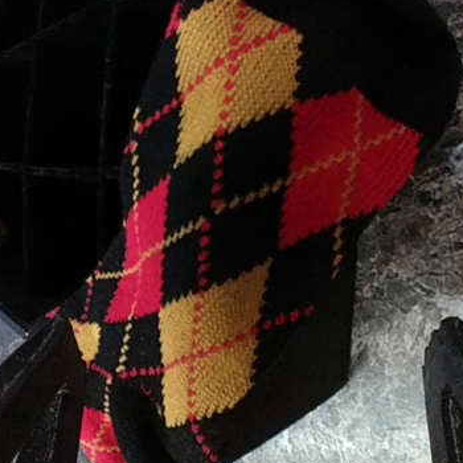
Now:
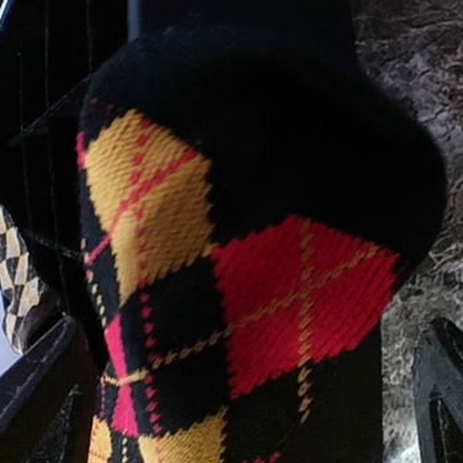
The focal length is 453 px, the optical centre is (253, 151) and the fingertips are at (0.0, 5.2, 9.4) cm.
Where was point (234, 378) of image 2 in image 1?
[283, 229]
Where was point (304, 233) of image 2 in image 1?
[359, 105]
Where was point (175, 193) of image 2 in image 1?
[271, 55]
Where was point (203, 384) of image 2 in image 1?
[255, 234]
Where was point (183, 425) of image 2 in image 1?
[232, 274]
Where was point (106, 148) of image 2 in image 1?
[207, 17]
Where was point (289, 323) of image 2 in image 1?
[337, 178]
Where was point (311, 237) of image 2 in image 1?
[362, 110]
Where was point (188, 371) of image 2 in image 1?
[247, 217]
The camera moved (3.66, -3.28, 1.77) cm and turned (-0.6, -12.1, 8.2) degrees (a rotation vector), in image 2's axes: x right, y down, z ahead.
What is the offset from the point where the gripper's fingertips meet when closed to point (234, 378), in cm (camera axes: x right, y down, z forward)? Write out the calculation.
In image 1: (283, 229)
Lens distortion: too large to triangulate
Depth ~ 8.7 cm
Right of the camera ~ -0.4 cm
Down from the camera ~ 4.7 cm
From the fingertips = (right, down, depth) - fingertips = (-0.4, 4.7, 8.7) - (0.0, 5.2, 9.4) = (-0.4, -0.5, -0.7) cm
Between the fingers? yes
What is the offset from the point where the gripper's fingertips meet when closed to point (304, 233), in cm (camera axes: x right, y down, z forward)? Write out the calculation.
In image 1: (359, 105)
Lens distortion: small
With the camera's turn undone = (359, 105) rotated by (0.6, 12.1, -8.2) degrees = (458, 74)
Disparity in y = 74 - 233 = -159 px
Pixels from centre = 74 - 151 = -77 px
Depth = (focal length * move down - pixels from centre * move ahead) / disparity = (453 * (-3.28) - (-77) * 1.77) / (-159) = (-1485.84 - (-136.29)) / (-159) = -1349.55 / (-159) = 8.5 cm
Right of the camera = (x - centre x) * depth / focal length = (304 - 253) * 8.5 / 453 = 1.0 cm
Down from the camera = (y - centre y) * depth / focal length = (233 - 151) * 8.5 / 453 = 1.5 cm
From the fingertips = (right, down, depth) - fingertips = (1.0, 1.5, 8.5) - (0.0, 5.2, 9.4) = (1.0, -3.7, -0.9) cm
Between the fingers? no
